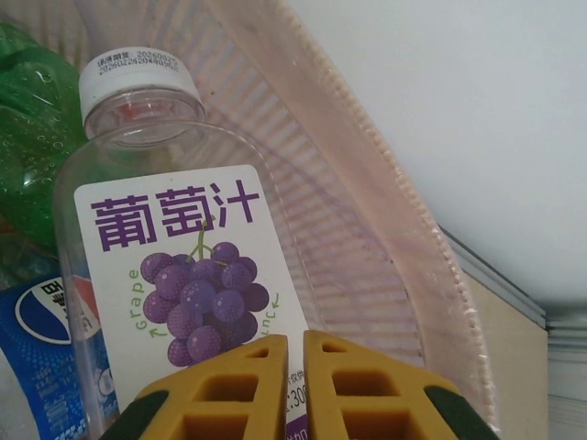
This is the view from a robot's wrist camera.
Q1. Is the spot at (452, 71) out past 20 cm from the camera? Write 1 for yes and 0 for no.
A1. 1

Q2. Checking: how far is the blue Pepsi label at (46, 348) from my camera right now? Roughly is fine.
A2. 11 cm

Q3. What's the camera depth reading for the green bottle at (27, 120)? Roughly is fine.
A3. 12 cm

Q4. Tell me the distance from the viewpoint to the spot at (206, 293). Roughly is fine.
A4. 10 cm

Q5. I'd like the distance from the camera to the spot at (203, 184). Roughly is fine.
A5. 10 cm

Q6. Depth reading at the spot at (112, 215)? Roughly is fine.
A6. 9 cm

